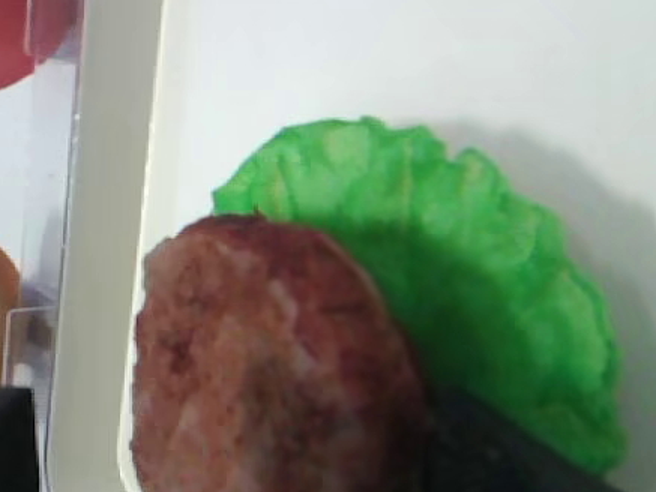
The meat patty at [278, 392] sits 0.5 inches from the gripper's fingertips.
